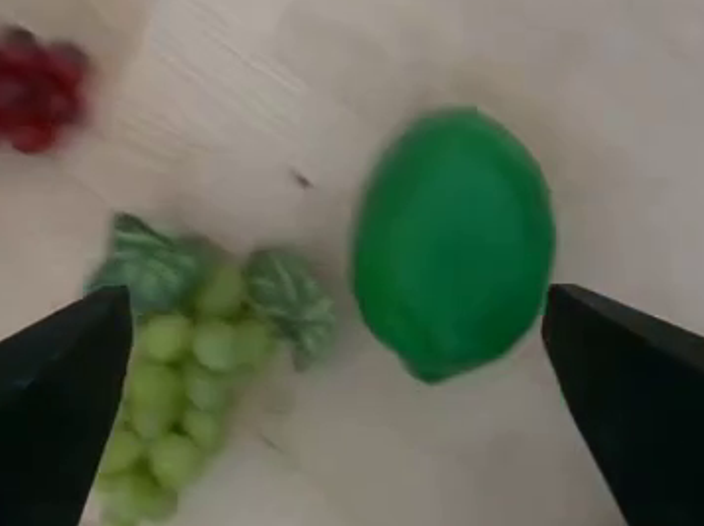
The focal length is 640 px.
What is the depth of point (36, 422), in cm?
7.4
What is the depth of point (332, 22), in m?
0.246
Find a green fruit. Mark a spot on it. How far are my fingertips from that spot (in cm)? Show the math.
Where the fingertips would meet: pixel (336, 309), depth ~ 10.9 cm
Green fruit: pixel (454, 247), depth ~ 18.4 cm
Ahead = object depth - fingertip depth = 18.4 - 10.9 = 7.5 cm
Right of the fingertips ~ 4.2 cm
Down from the fingertips ~ -0.5 cm
Straight-line distance = sqrt(ahead**2 + right**2 + down**2) = sqrt(7.5**2 + 4.2**2 + (-0.5)**2) = 8.6 cm
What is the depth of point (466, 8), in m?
0.232
